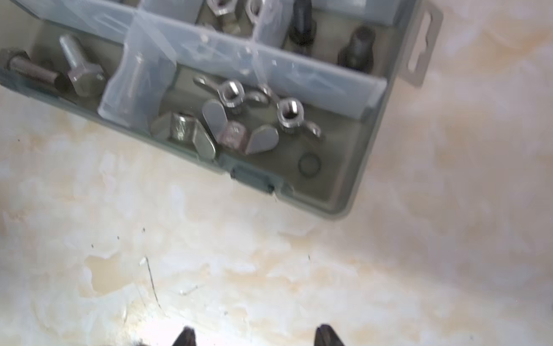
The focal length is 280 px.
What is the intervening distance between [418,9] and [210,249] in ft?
0.605

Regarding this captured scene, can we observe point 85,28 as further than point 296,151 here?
Yes

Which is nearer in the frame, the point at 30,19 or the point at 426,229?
the point at 426,229

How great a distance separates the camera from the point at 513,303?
176 mm

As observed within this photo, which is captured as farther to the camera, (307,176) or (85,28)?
(85,28)

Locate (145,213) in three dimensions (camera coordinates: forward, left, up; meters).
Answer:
(0.209, 0.100, -0.029)

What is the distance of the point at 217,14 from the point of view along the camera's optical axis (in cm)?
20.9

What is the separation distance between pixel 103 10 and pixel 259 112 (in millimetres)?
117

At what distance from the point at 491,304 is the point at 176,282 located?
20.0 centimetres

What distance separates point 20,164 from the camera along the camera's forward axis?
227mm

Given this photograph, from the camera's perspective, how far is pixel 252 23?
0.701 ft

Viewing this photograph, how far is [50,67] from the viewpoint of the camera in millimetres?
233

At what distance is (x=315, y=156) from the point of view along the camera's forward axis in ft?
0.650

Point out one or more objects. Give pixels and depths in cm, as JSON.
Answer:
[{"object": "open organizer case", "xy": [327, 181], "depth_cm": 19.5}, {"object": "table", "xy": [241, 277], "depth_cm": 19.4}]

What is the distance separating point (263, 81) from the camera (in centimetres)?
18.7

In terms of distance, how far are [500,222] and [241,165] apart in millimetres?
160

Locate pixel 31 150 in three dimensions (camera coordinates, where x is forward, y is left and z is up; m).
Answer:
(0.228, 0.209, 0.018)

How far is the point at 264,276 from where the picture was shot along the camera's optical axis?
0.633 feet
